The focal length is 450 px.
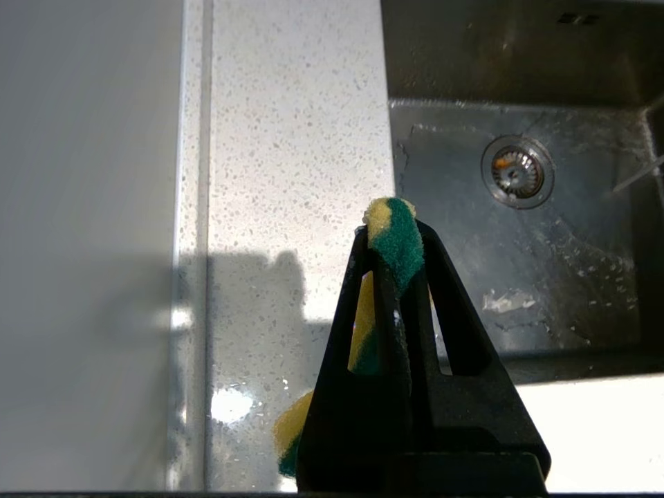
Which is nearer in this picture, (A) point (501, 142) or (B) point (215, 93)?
(B) point (215, 93)

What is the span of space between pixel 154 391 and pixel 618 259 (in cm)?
66.2

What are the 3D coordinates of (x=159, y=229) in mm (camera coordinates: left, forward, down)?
(108, 289, -12)

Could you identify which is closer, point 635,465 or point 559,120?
point 635,465

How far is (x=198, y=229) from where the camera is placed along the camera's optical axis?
330 millimetres

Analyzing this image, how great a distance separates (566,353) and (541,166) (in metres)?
0.283

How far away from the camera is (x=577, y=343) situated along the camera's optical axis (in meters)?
0.608

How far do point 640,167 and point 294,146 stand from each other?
1.997 feet

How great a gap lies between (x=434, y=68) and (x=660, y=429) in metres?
0.486

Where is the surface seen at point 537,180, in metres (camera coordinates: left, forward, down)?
(-0.313, 0.670, -0.105)

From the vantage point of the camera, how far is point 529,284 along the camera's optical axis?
0.627 m

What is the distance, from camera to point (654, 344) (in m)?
0.618

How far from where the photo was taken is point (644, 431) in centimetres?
36.9

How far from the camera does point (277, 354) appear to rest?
351mm

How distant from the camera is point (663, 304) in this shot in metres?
0.634

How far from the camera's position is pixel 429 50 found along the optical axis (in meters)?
0.568

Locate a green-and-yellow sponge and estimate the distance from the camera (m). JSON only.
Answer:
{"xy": [397, 238], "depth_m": 0.116}

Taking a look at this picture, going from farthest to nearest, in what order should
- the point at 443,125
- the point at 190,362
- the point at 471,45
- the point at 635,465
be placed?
1. the point at 443,125
2. the point at 471,45
3. the point at 635,465
4. the point at 190,362
